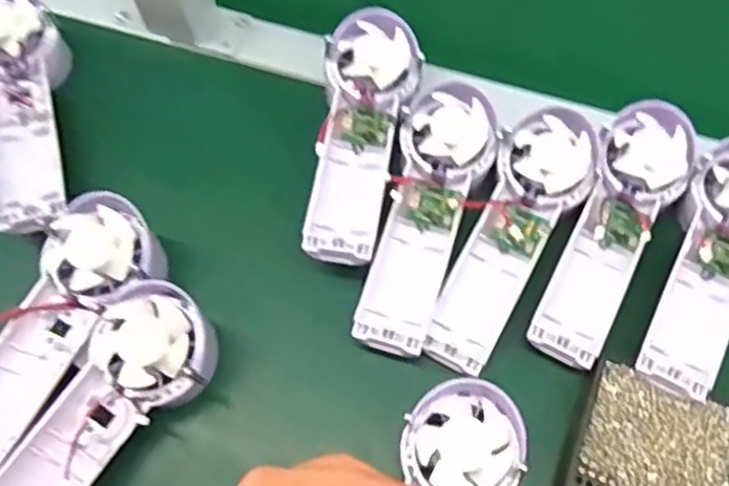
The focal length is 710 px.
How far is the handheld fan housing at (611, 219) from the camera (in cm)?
44.4
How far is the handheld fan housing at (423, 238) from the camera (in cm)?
43.9
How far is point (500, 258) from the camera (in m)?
0.420
